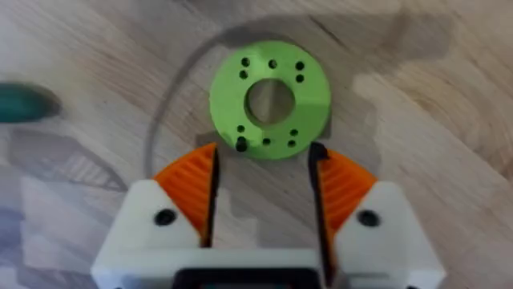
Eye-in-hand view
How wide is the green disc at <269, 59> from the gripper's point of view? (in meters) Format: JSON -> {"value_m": 0.086}
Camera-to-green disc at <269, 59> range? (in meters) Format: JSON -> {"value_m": 0.203}
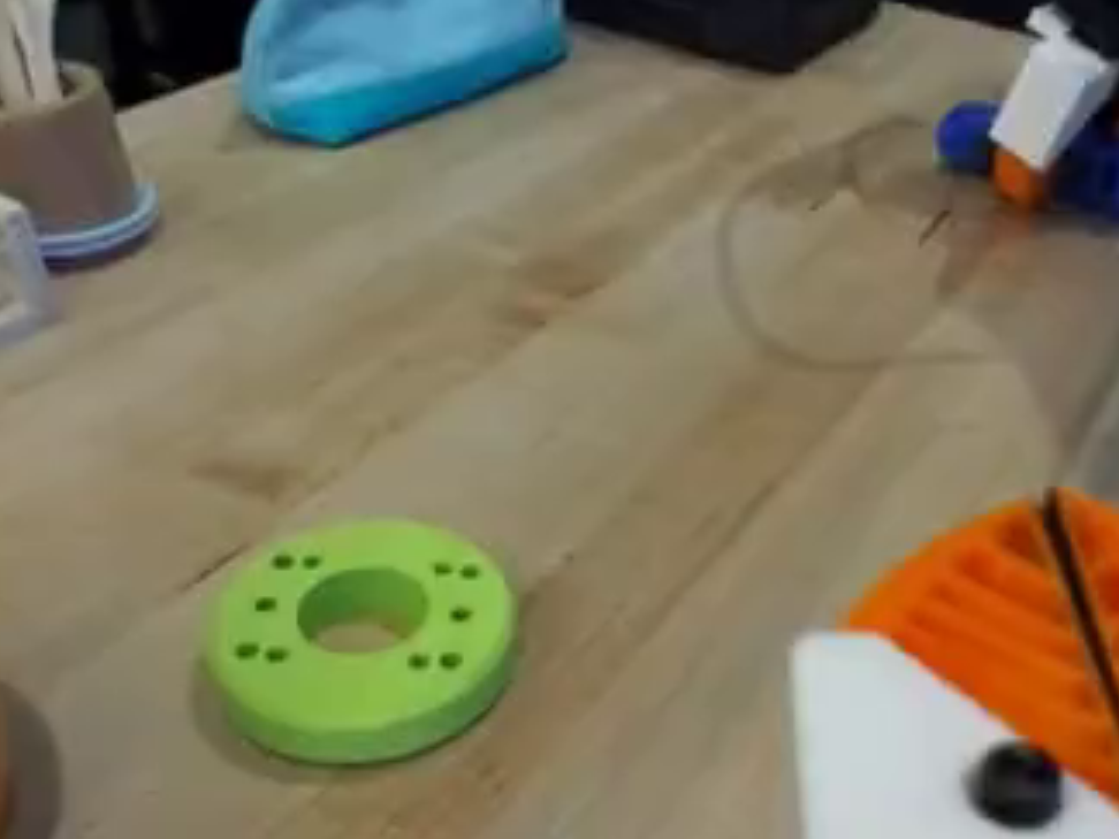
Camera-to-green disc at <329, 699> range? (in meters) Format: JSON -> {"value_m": 0.345}
